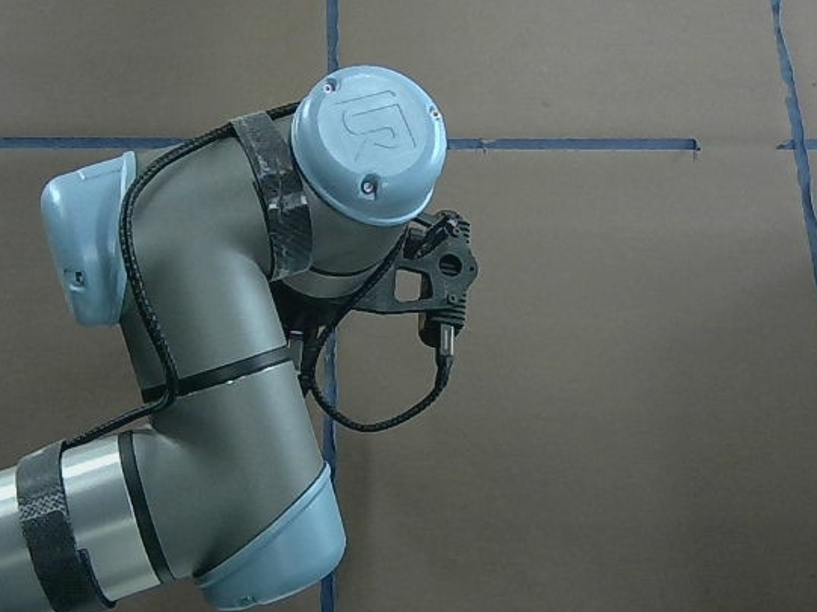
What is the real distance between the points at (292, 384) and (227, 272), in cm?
6.3
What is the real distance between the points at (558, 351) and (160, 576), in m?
0.433
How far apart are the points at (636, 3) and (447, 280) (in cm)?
42.8
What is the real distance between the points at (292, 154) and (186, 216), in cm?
6.0
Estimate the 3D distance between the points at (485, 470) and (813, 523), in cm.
24.7
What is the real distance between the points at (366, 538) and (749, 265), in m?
0.381
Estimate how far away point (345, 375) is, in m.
0.828
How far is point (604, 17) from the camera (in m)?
0.943
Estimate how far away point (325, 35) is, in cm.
93.3
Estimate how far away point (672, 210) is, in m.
0.884
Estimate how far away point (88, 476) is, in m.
0.482
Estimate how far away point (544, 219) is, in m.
0.880
